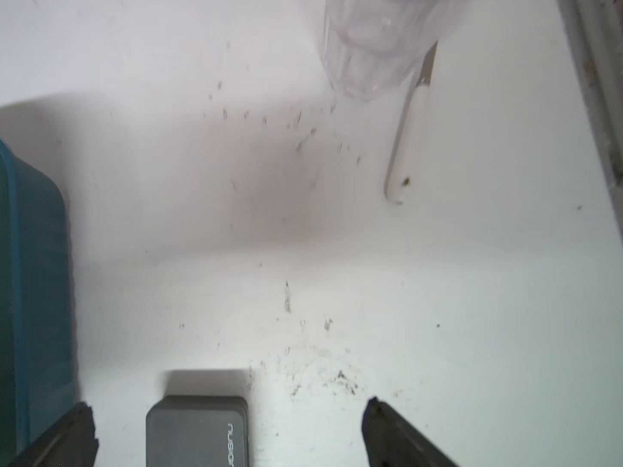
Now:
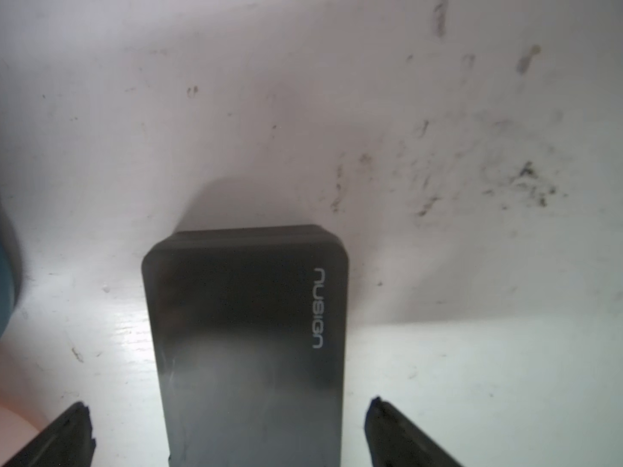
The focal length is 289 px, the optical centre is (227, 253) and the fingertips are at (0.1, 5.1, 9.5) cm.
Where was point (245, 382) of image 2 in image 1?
out of view
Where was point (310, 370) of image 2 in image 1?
out of view
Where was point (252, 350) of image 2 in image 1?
out of view
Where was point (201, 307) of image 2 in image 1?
[174, 442]
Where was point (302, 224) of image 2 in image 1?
[233, 395]
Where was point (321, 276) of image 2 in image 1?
[231, 428]
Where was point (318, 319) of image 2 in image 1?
[230, 453]
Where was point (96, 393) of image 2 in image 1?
out of view
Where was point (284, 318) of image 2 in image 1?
[215, 452]
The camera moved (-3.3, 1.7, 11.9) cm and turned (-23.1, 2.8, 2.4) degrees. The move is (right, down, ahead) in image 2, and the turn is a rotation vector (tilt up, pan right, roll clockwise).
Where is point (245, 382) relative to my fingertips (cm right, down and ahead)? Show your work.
Match in image 1: out of view, so can't triangulate
Depth by eye ≈ 10.3 cm
Right of the camera ≈ 0.7 cm
Down from the camera ≈ 4.3 cm
Offset = (right, down, depth) − fingertips = (0.7, 4.3, 10.3) − (0.1, 5.1, 9.5) = (0.6, -0.8, 0.8) cm
If I closed now, would that point be between the fingertips? maybe
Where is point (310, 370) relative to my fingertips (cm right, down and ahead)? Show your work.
Match in image 1: out of view, so can't triangulate
Depth by eye ≈ 10.1 cm
Right of the camera ≈ 2.9 cm
Down from the camera ≈ 3.8 cm
Offset = (right, down, depth) − fingertips = (2.9, 3.8, 10.1) − (0.1, 5.1, 9.5) = (2.8, -1.3, 0.6) cm
If I closed now, would that point be between the fingertips? maybe
